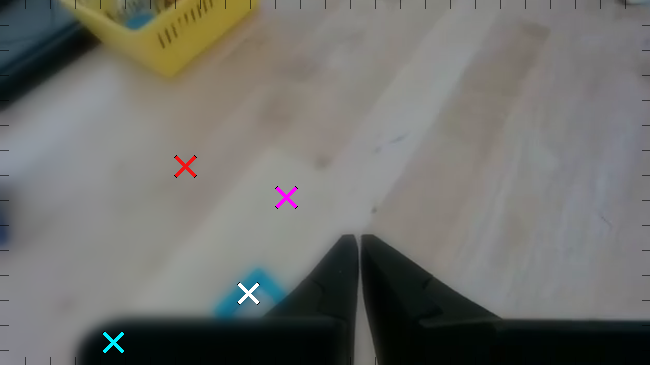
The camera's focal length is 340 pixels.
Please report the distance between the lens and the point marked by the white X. Depth: 18.9 centimeters.
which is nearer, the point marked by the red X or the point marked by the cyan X The point marked by the cyan X sits closer.
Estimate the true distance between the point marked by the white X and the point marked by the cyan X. Approximately 16.1 centimeters.
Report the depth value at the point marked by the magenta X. The point marked by the magenta X sits about 23.4 centimeters away.
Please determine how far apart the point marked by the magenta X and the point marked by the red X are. Approximately 8.0 centimeters.
